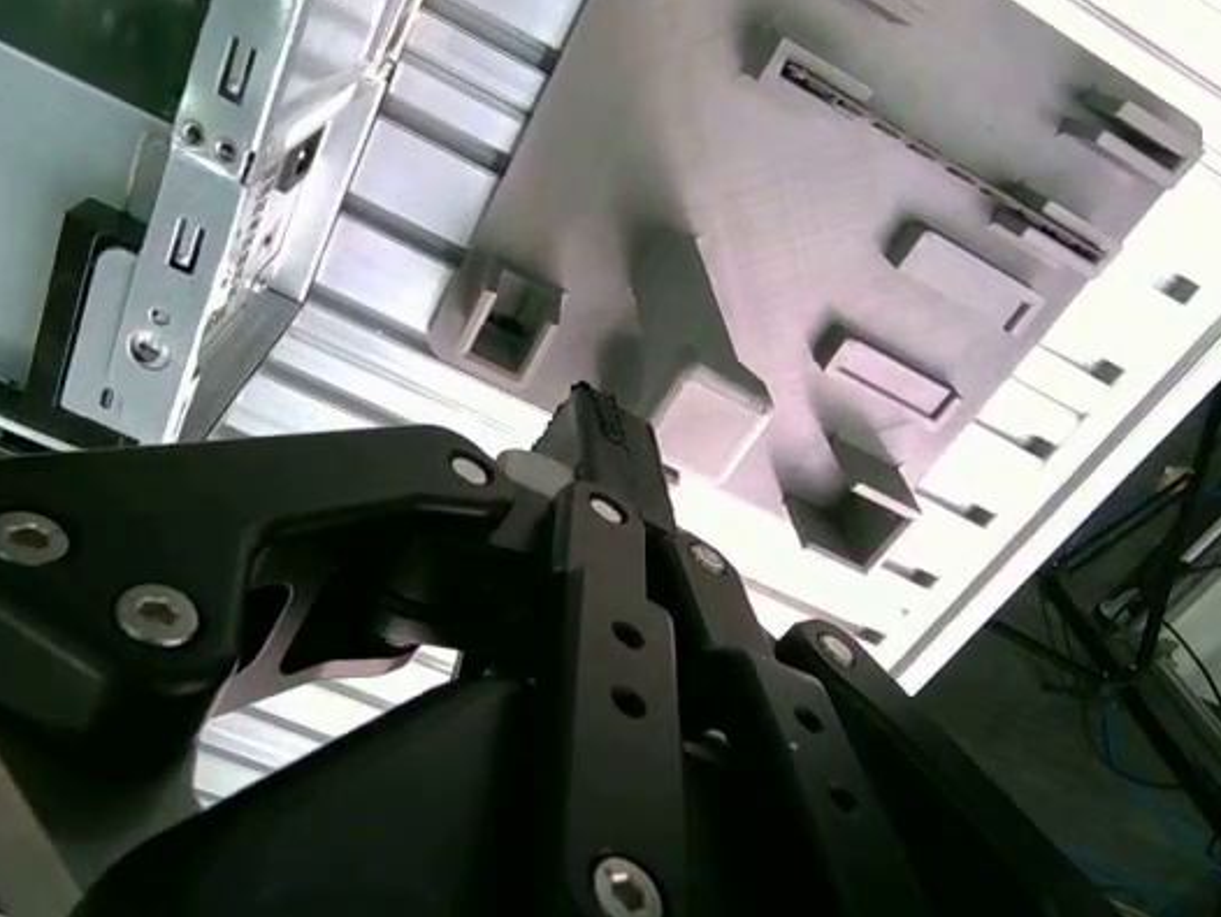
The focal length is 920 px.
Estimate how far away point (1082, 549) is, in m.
1.293
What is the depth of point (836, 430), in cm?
39.0
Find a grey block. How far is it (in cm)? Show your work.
Position in the image: (922, 254)
Opposite edges: (897, 239), (1034, 317)
Size in the image = sqrt((1034 - 897)^2 + (317 - 239)^2) = 158 px
Actual size ≈ 6.2 cm
Depth = focal length * actual size / size in the image = 920 * 6.2 / 158 = 36.1 cm
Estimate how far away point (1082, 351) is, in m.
0.374
